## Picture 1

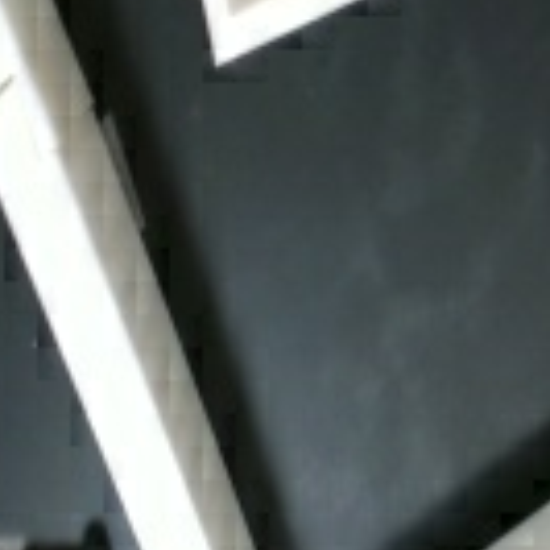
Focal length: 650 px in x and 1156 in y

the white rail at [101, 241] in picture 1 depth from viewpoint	20.9 centimeters
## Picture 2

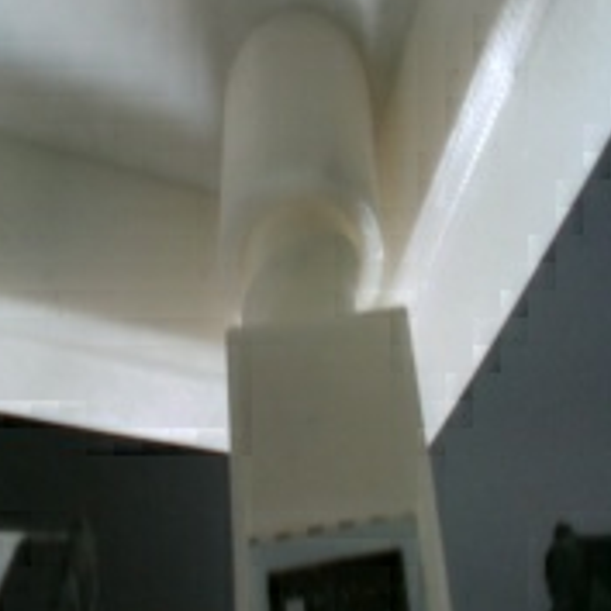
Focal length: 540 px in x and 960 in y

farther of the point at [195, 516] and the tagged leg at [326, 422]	The point at [195, 516]
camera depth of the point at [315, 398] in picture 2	8.6 centimeters
